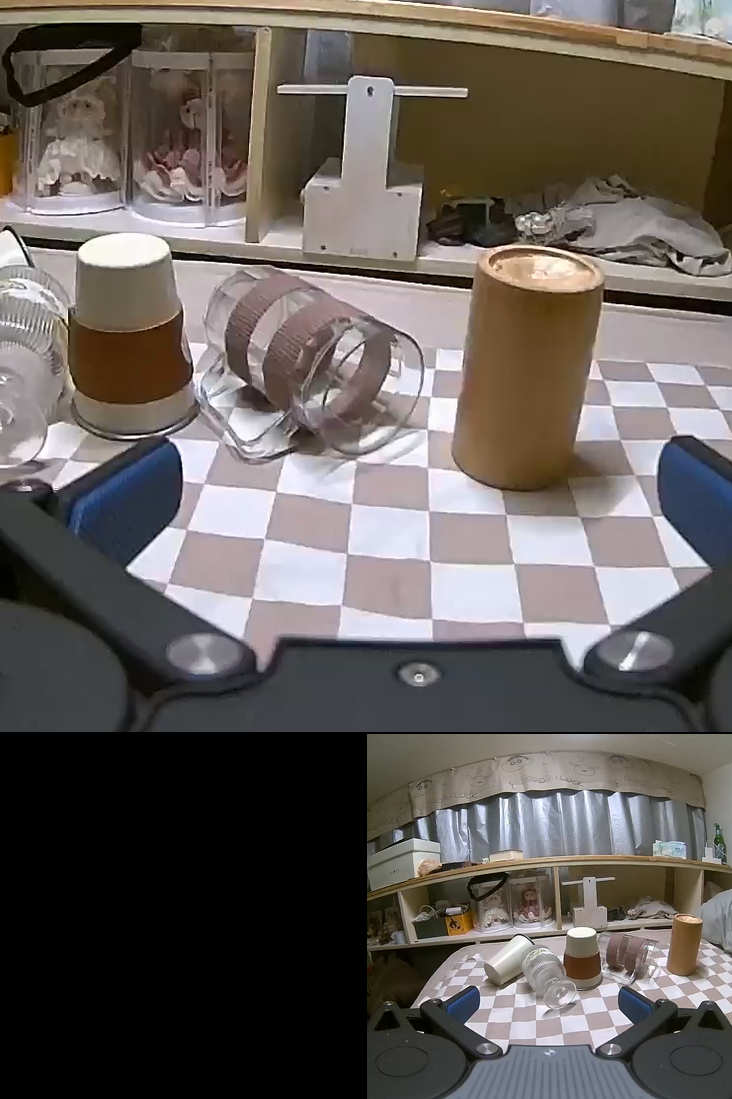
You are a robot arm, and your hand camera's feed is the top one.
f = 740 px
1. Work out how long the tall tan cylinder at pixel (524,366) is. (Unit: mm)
135 mm
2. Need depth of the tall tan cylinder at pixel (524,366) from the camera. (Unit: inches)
14.5 in
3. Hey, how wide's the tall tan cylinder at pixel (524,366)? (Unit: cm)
6.7 cm
